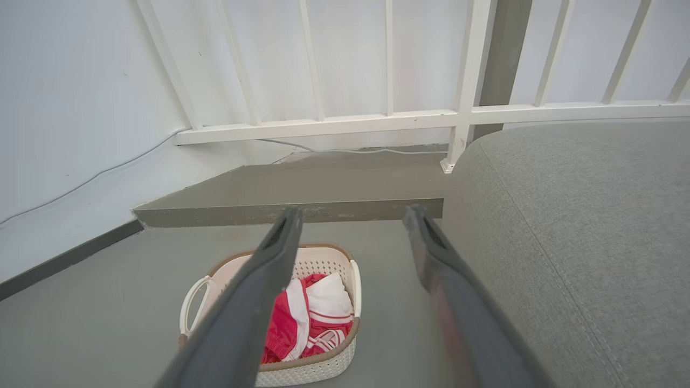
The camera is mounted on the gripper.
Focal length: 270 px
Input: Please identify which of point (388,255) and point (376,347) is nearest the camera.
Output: Point (376,347)
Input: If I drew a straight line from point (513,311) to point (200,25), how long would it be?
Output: 95.9 cm
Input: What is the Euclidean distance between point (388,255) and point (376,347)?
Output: 22.4 cm
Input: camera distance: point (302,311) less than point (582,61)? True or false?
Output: True
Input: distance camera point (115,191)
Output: 76.2 cm
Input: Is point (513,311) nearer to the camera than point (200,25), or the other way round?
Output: Point (513,311)
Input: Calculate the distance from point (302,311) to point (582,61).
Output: 95.1 cm
